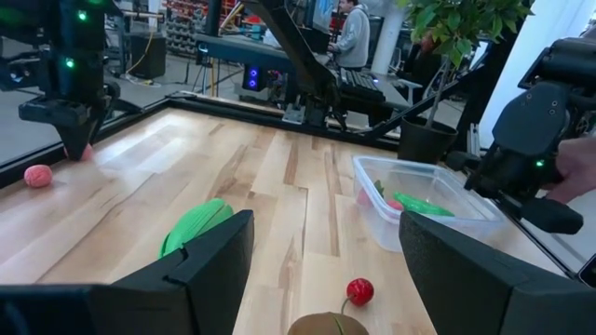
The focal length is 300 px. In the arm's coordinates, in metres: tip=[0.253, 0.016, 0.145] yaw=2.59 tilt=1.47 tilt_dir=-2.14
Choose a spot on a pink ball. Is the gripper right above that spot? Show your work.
Pink ball: at (38, 173)
Spot straight below the gripper: below the picture
Offset right in the picture ≈ -0.304 m
Offset up in the picture ≈ 0.233 m
Picture right, in the arm's axes = (cos(yaw), sin(yaw)) = (cos(2.59), sin(2.59)) = (-0.852, 0.524)
Picture up, in the arm's axes = (-sin(yaw), cos(yaw)) = (-0.524, -0.852)
Move = offset right · picture right + offset up · picture up = -0.304 · (-0.852, 0.524) + 0.233 · (-0.524, -0.852) = (0.137, -0.358) m
New position = tip + move = (0.253, 0.016) + (0.137, -0.358) = (0.390, -0.342) m
Length of the move = √(0.137² + (-0.358)²) = 0.383 m
Lined up (within 0.02 m)? 0.383 ≥ 0.02, so no
